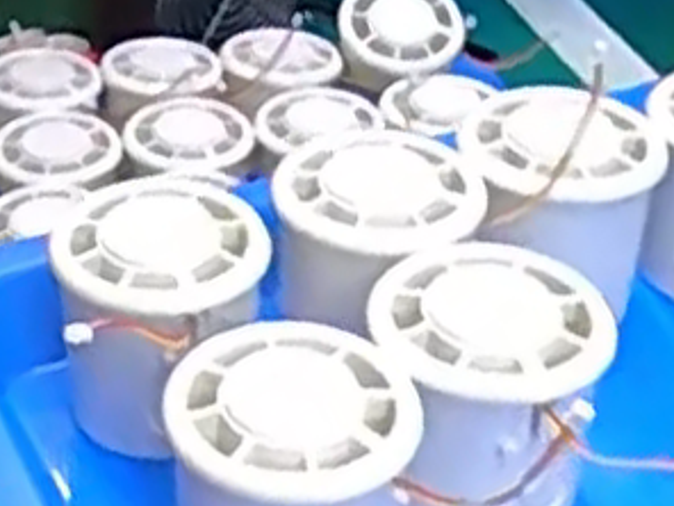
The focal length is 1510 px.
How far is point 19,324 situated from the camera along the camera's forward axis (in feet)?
1.39

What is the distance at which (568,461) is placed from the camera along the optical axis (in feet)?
1.28

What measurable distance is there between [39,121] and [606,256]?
31.2 cm

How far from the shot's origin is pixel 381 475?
335 millimetres

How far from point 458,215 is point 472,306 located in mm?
39

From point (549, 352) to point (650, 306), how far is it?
0.13 m

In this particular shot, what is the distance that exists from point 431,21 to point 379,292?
36.9 centimetres

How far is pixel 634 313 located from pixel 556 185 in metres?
0.08

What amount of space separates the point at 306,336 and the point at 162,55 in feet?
1.22

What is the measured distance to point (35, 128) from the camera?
26.39 inches

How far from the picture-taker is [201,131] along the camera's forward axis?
2.210 ft

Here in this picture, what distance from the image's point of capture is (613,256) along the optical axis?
1.500 ft

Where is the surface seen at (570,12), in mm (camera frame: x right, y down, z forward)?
(151, -158, 1018)

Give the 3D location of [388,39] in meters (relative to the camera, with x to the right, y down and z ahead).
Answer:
(0.024, -0.100, 0.719)

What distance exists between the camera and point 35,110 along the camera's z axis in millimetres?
682

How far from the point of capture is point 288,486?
1.083 feet

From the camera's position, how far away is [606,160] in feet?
1.44

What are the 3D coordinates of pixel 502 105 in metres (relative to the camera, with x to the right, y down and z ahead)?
(0.048, -0.044, 0.460)
